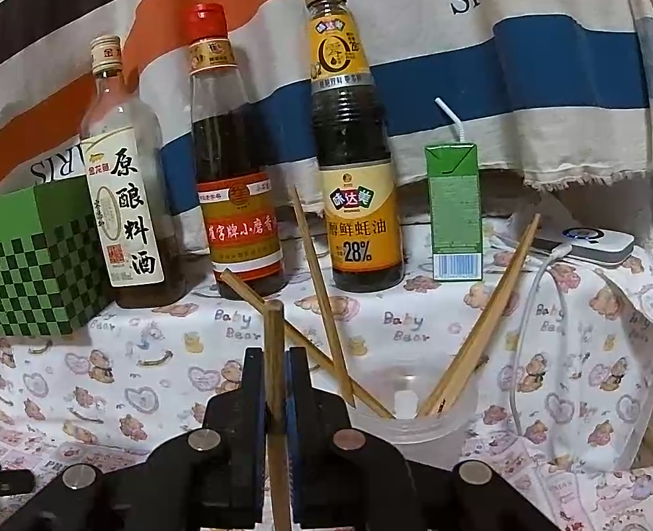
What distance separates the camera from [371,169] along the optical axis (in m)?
0.292

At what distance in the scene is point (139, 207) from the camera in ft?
1.033

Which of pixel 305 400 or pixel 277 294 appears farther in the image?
pixel 277 294

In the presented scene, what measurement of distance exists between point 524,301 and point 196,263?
30.1 cm

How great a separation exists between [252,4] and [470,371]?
13.29 inches

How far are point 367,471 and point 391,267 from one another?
0.829 feet

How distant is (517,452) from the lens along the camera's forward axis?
28.7 cm

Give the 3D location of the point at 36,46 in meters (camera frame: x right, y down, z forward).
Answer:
(-0.291, -0.227, 0.293)

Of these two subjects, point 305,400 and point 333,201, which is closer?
point 305,400

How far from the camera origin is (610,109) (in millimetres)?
245

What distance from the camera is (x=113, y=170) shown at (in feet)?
1.000

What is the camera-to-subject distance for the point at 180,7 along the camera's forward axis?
11.71 inches

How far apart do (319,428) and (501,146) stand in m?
0.318

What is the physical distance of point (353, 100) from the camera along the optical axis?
28.1cm

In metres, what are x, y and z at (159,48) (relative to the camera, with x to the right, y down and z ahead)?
(-0.145, -0.195, 0.303)

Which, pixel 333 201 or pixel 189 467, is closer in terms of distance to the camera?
pixel 189 467

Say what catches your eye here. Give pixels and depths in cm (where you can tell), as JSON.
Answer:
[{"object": "green checkered box", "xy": [22, 264], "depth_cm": 27.5}, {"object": "green drink carton", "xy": [454, 212], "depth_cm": 29.6}, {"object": "clear plastic cup", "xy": [406, 411]}, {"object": "single chopstick", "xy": [274, 337], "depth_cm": 10.3}]

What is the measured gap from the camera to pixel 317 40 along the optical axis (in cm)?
27.4
